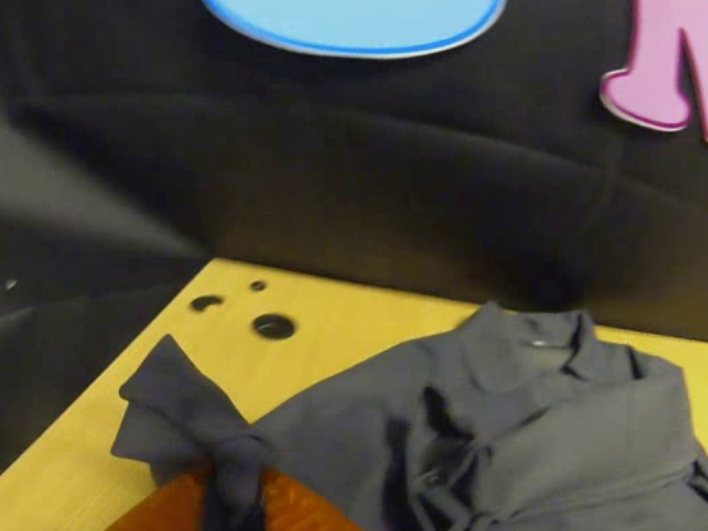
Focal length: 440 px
From the camera, how far is the surface at <567, 319>? Tell me briefly.
Depth: 21.6in.
camera to the surface at <397, 455> distance pls
Tell me briefly.
12.7in, roughly.
Quick one: depth of the surface at <551, 309>? Tell me briefly.
The camera is 22.0in from the surface at <551, 309>.
Which has the lower depth value, the surface at <271, 209> or the surface at <395, 373>? Tell me briefly.
The nearer one is the surface at <395, 373>.
the depth at the surface at <592, 317>? Tell me briefly.
21.9in from the camera.
Camera distance of the surface at <266, 300>? Tell me briefly.
Around 21.7in.
